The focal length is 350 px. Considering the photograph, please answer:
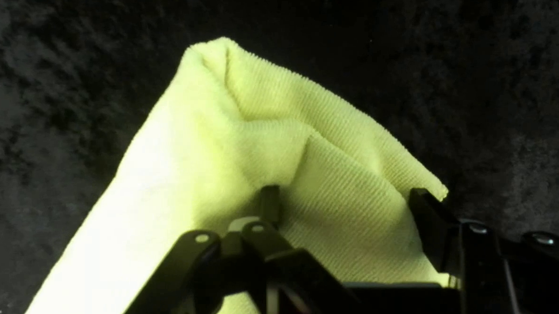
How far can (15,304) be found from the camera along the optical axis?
172mm

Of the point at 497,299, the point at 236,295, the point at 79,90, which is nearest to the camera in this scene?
the point at 497,299

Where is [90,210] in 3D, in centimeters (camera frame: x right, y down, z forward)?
(-9.3, 2.6, 17.1)

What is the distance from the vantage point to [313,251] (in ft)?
0.479

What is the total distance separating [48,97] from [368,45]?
0.510 feet

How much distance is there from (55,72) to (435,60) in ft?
0.603

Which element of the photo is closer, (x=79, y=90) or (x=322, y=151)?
(x=322, y=151)

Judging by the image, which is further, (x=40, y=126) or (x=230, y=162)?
(x=40, y=126)

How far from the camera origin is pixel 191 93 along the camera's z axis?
0.144m

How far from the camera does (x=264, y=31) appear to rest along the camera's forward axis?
0.550ft

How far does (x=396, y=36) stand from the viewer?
0.170m

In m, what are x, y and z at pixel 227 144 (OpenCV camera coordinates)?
(-0.021, -0.005, 0.141)

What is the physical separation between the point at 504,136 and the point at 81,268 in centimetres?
21.3

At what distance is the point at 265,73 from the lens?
0.494ft

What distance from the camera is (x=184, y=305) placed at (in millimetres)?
88

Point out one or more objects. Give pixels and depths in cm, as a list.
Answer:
- yellow cloth [281, 152]: 14.3 cm

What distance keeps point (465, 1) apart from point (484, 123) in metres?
0.061

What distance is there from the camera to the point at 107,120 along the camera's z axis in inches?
6.61
